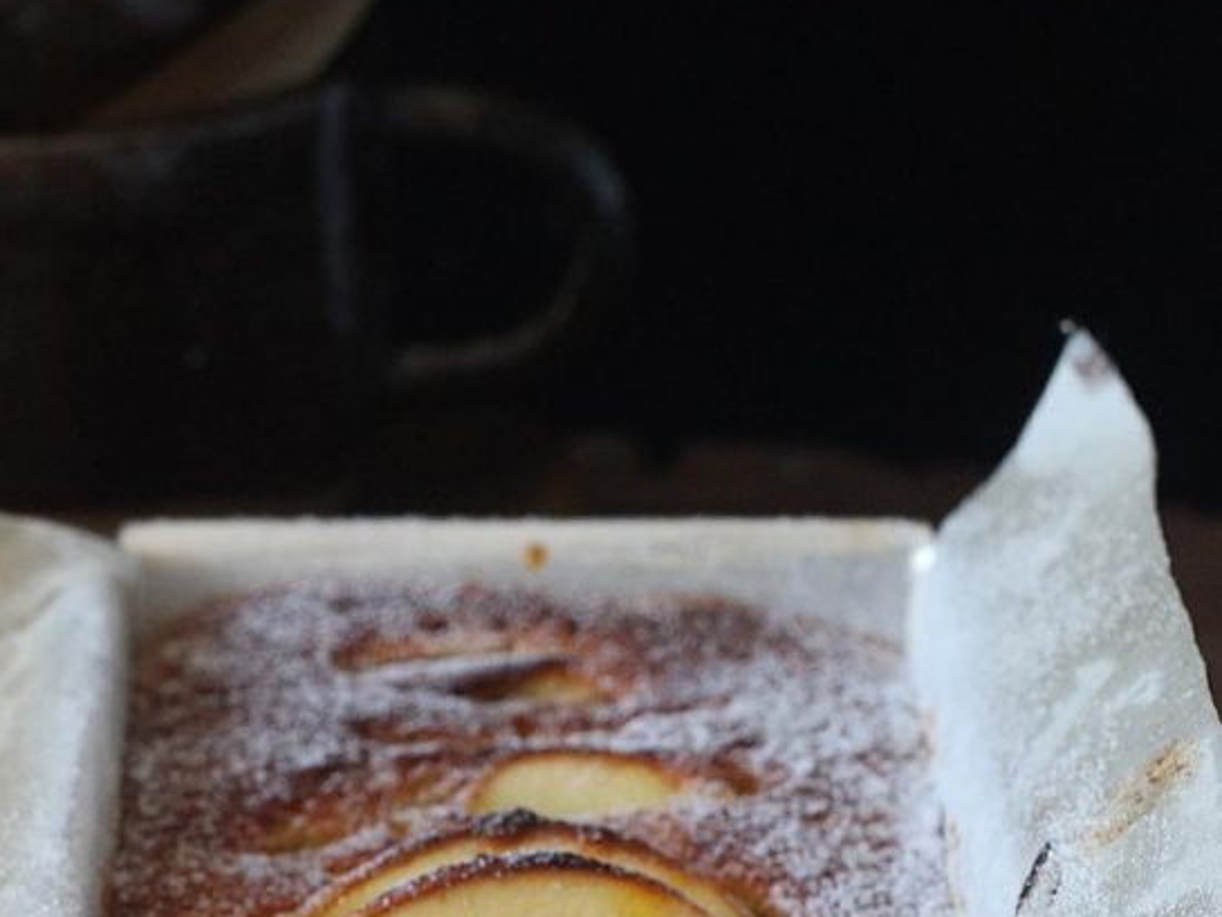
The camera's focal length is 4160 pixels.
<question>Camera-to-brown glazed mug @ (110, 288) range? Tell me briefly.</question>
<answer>Estimated at 602 mm.</answer>
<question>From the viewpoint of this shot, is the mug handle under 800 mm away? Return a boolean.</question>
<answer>True</answer>
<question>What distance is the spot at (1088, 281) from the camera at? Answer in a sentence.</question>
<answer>The spot at (1088, 281) sits about 729 mm away.</answer>
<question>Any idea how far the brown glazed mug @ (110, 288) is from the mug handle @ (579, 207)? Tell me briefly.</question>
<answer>Best guess: 80 mm.</answer>
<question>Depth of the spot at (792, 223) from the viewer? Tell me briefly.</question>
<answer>Roughly 729 mm from the viewpoint.</answer>
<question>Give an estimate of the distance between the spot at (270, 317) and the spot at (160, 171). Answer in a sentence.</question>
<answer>They're about 30 mm apart.</answer>
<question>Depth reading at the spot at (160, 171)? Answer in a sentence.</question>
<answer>The depth is 596 mm.</answer>
